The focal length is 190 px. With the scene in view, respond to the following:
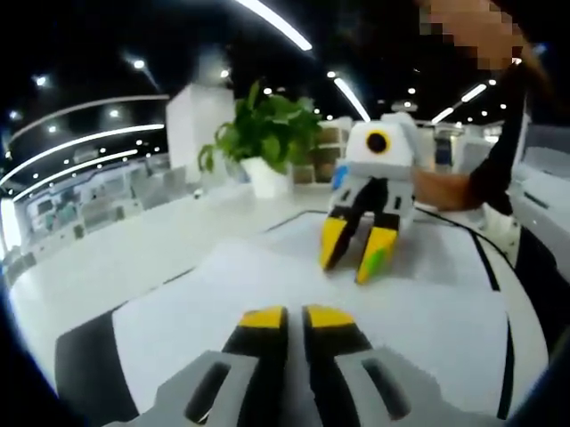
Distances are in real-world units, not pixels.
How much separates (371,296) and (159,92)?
4136 mm

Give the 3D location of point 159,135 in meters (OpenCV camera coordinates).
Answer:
(-3.573, -2.225, 3.817)

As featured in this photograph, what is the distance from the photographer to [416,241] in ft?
0.67

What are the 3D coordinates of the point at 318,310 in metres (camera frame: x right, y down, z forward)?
(0.015, 0.054, 0.102)

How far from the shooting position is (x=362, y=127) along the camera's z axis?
178 millimetres

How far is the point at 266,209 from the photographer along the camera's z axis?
1.444ft

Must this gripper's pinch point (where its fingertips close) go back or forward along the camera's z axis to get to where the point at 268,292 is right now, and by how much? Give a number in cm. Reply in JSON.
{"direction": "forward", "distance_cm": 3.3}

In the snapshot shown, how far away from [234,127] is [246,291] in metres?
0.46

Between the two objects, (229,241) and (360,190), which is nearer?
(360,190)

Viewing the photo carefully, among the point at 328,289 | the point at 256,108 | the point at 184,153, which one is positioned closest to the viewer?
the point at 328,289

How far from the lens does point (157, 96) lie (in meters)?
2.29

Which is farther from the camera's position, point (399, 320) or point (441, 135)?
point (441, 135)

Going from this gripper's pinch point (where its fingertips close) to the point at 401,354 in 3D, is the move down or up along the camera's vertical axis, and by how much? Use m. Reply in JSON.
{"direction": "down", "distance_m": 0.030}

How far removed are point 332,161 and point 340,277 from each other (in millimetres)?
534

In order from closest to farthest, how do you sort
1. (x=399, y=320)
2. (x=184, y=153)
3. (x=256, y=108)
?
(x=399, y=320)
(x=256, y=108)
(x=184, y=153)

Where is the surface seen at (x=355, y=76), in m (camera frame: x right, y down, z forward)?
(1.287, -2.884, 2.913)

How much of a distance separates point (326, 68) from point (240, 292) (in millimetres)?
3923

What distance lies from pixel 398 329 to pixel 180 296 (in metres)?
0.19

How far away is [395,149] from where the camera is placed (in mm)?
167

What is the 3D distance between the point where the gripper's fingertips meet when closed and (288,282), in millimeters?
46

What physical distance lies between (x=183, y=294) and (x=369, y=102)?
17.217 feet

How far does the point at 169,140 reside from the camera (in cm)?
285.6

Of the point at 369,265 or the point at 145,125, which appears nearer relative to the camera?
the point at 369,265

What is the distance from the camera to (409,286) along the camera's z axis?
13.4cm

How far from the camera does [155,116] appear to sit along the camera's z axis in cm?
300.4

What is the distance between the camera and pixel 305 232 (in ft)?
0.93

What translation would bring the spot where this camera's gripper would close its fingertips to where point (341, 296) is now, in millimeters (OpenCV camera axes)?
(42, 13, 17)
